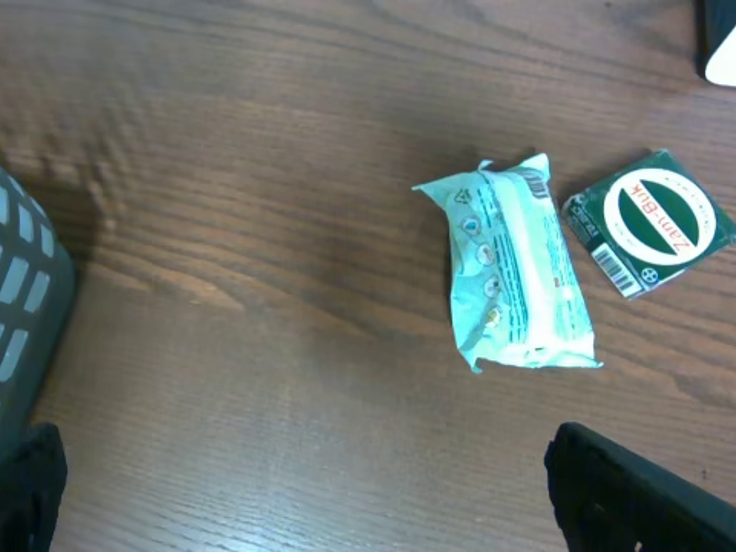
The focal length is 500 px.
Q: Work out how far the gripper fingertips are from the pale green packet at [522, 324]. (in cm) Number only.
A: 18.8
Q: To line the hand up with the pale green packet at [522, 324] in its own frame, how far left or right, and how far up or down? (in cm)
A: right: 10.9 and down: 5.8
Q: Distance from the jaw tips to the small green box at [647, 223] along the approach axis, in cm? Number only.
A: 18.1
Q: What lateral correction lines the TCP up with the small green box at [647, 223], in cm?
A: right: 18.6
